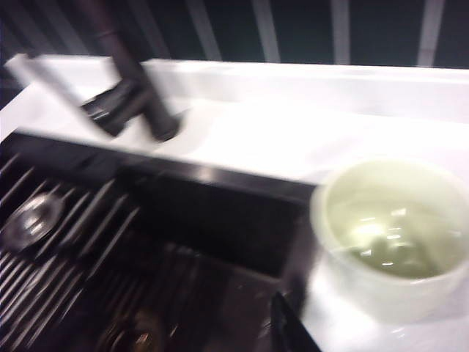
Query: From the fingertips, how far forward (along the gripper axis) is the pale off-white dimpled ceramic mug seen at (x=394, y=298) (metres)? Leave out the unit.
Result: 0.072
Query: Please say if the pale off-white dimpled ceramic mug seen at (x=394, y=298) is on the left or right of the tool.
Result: right
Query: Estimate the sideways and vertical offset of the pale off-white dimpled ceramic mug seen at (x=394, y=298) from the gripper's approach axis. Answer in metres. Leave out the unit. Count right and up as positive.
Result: (0.101, -0.086)
